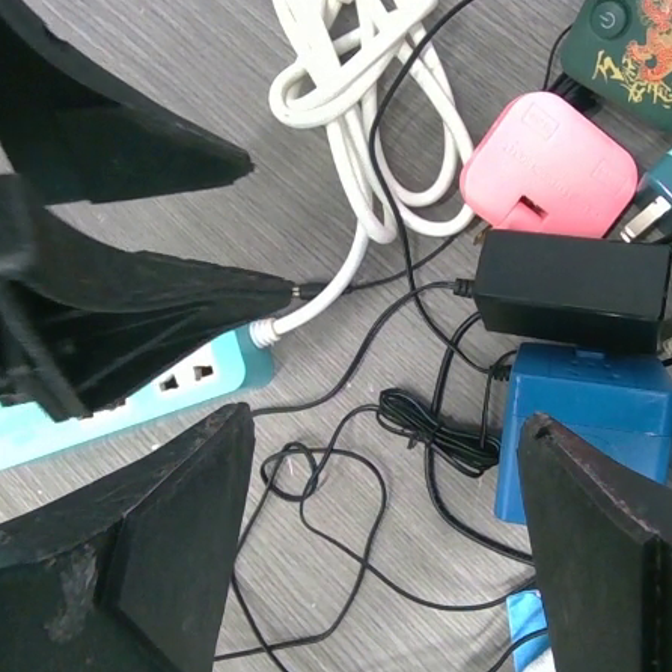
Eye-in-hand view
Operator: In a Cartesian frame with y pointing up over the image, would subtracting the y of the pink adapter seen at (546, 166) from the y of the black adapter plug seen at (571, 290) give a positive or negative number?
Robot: negative
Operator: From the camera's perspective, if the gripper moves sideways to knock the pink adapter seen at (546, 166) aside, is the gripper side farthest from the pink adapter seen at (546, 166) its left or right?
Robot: left
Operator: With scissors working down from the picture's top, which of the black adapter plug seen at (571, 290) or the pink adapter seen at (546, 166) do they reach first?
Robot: the pink adapter
